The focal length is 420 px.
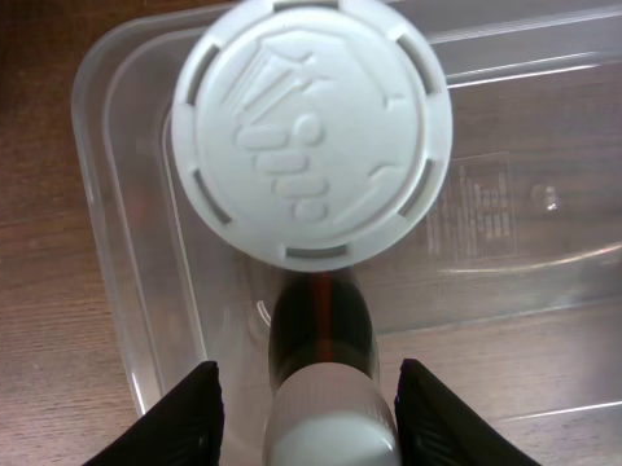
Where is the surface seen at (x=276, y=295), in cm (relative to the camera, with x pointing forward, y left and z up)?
(19.8, 1.6, -3.0)

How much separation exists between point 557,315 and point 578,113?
0.315 feet

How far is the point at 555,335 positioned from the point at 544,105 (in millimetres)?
111

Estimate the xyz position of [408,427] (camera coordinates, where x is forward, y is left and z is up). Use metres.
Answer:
(0.084, -0.020, -0.039)

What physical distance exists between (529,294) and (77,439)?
23.3cm

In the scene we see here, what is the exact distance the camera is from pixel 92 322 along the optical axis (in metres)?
0.199

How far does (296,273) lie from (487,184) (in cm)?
9.8

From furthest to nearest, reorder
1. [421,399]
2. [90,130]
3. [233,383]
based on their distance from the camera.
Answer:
1. [233,383]
2. [90,130]
3. [421,399]

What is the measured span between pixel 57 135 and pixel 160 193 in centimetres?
5.1

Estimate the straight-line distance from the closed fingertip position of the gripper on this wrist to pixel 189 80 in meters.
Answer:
0.076

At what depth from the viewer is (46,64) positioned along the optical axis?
0.181 metres

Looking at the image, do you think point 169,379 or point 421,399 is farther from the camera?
point 169,379

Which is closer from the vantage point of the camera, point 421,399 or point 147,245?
point 421,399

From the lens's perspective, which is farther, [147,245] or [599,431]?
[599,431]

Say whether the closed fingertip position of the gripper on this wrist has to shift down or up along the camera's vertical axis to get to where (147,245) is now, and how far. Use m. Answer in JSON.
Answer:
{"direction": "up", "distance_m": 0.028}

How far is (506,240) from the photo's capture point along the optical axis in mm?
197

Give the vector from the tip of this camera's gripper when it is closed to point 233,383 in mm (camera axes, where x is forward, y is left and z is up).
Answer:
(111, 37, -40)

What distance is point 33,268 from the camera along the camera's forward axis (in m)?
0.194

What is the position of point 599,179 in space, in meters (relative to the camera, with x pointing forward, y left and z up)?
(0.195, -0.135, 0.025)

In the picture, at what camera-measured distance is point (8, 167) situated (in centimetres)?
18.7

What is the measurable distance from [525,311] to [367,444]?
0.158 metres

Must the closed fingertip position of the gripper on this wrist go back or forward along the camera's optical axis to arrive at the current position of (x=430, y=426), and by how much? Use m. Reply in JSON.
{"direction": "back", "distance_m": 0.024}

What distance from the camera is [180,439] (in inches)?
2.67

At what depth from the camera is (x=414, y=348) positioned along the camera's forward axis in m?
0.204

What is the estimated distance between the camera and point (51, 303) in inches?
7.74

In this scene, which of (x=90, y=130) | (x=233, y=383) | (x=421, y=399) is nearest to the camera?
(x=421, y=399)

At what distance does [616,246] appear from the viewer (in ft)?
0.655
